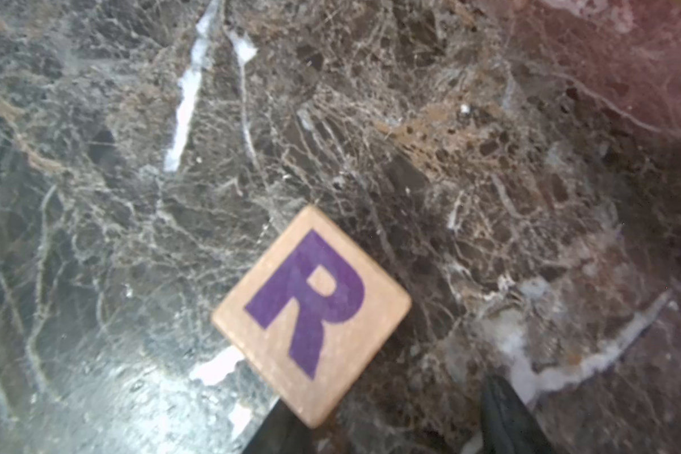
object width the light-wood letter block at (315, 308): 2.9cm
